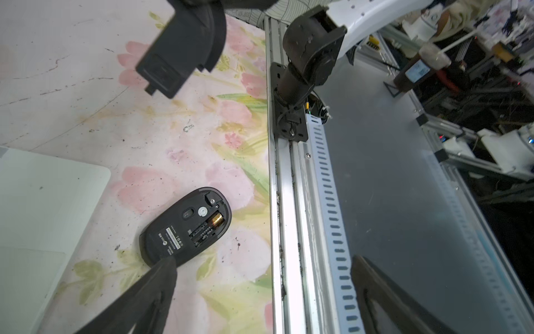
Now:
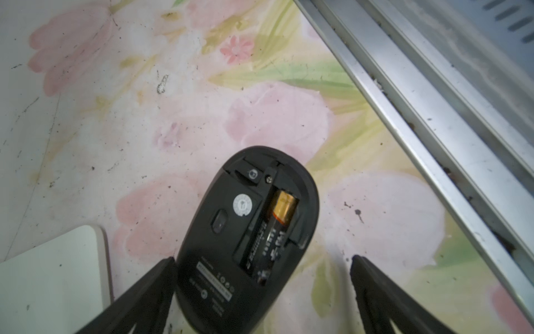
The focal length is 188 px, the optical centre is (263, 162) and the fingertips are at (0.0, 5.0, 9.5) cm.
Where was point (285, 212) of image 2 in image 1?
[216, 222]
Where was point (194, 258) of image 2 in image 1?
[167, 225]
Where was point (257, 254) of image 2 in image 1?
[198, 234]
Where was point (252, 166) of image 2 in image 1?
[213, 197]
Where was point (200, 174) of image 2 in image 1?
[180, 183]
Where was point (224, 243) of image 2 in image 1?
[186, 224]
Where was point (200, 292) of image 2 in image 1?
[163, 241]
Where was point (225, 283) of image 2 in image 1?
[179, 241]
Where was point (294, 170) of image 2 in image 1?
[227, 209]
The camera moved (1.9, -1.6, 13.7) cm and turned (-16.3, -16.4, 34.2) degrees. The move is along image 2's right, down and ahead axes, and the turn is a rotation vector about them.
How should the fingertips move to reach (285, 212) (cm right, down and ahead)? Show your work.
Same point in image 1: (216, 222)
Lens distortion: small, but non-square pixels can throw off triangulation
Depth ≈ 9.0 cm
Right of the camera = (x - centre x) * depth / focal length = (285 - 263) * 9.0 / 188 = 1.1 cm
Down from the camera = (y - centre y) * depth / focal length = (212 - 162) * 9.0 / 188 = 2.4 cm
From the fingertips = (right, down, depth) - fingertips = (1.1, 2.4, 9.0) - (0.0, 5.0, 9.5) = (1.1, -2.6, -0.5) cm
Between the fingers? no
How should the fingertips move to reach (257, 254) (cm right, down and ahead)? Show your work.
Same point in image 1: (198, 234)
Lens distortion: small
Without the rotation = (198, 234) rotated by (16.3, 16.4, -34.2) degrees = (285, 185)
Disparity in y = 185 - 254 = -69 px
Pixels from centre = 185 - 162 = 23 px
Depth = (focal length * move down - pixels from centre * move ahead) / disparity = (188 * (-1.6) - 23 * 13.7) / (-69) = (-300.8 - 315.1) / (-69) = -615.9 / (-69) = 8.9 cm
Right of the camera ≈ -0.3 cm
Down from the camera ≈ 4.1 cm
From the fingertips = (right, down, depth) - fingertips = (-0.3, 4.1, 8.9) - (0.0, 5.0, 9.5) = (-0.3, -0.9, -0.6) cm
Between the fingers? maybe
